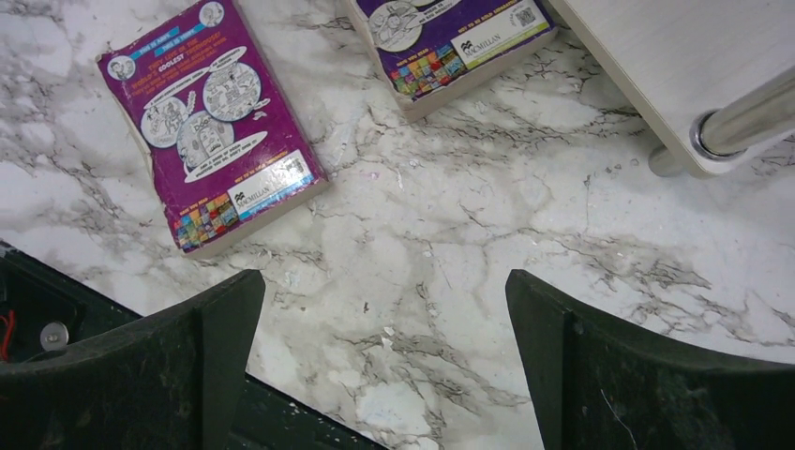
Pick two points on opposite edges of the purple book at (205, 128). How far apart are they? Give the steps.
Physical size ≈ 12.6 cm
Opposite edges: (147, 159), (280, 89)
Size in pixels = sqrt((280 - 147)^2 + (159 - 89)^2) = 150 px
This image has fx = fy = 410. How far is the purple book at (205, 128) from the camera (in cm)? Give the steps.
Distance from the camera = focal length * physical size / size in pixels = 410 * 12.6 / 150 = 34.4 cm
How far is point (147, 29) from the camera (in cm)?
38.5
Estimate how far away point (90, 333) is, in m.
0.369
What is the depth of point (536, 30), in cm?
29.6
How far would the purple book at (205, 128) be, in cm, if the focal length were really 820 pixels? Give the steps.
Distance from the camera = focal length * physical size / size in pixels = 820 * 12.6 / 150 = 68.9 cm
